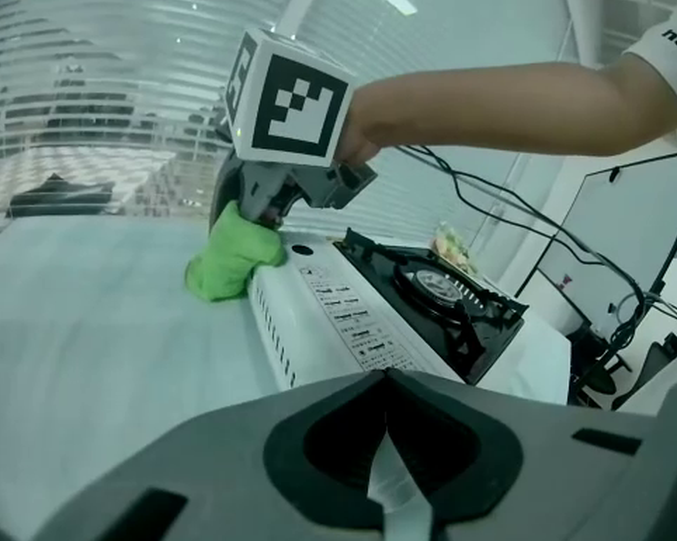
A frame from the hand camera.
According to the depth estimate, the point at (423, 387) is 0.080 m from the camera.
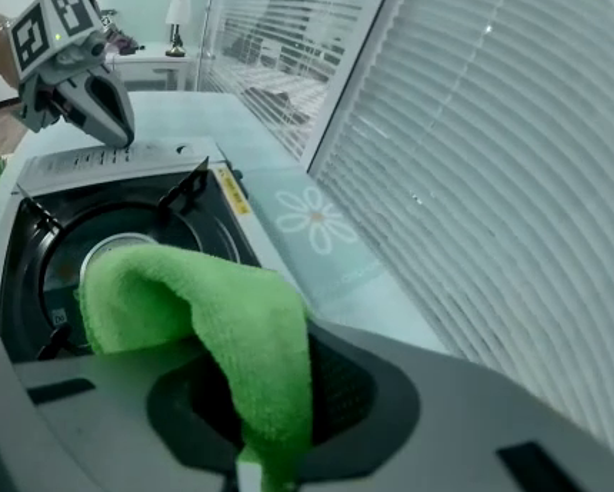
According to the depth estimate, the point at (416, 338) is 0.298 m from the camera.
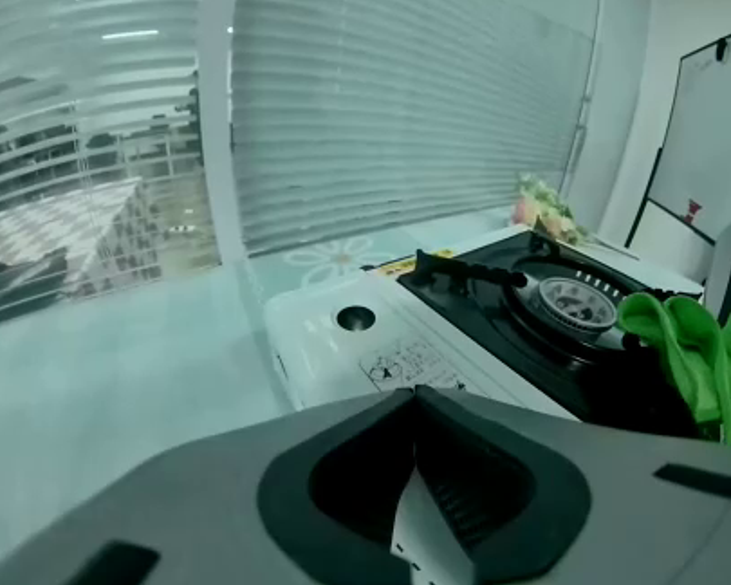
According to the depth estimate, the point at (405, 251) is 0.410 m from the camera.
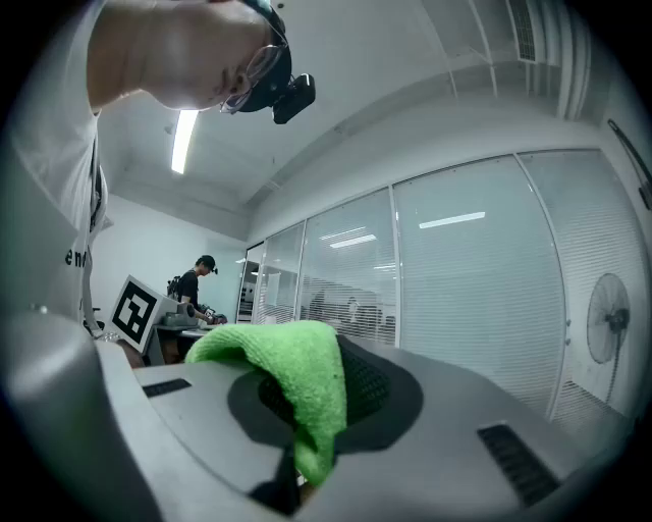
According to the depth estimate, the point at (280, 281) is 1.935 m from the camera.
